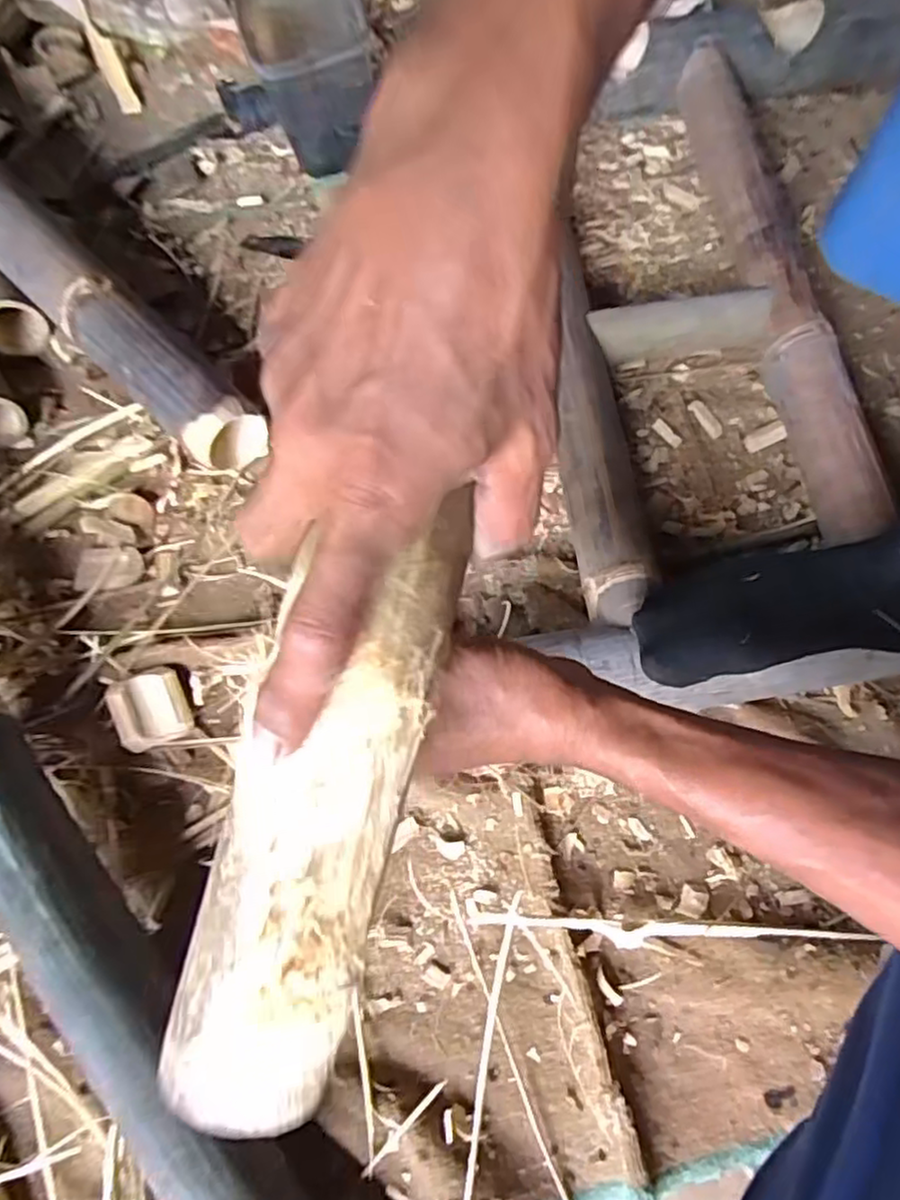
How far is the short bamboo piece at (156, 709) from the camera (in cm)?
53.0
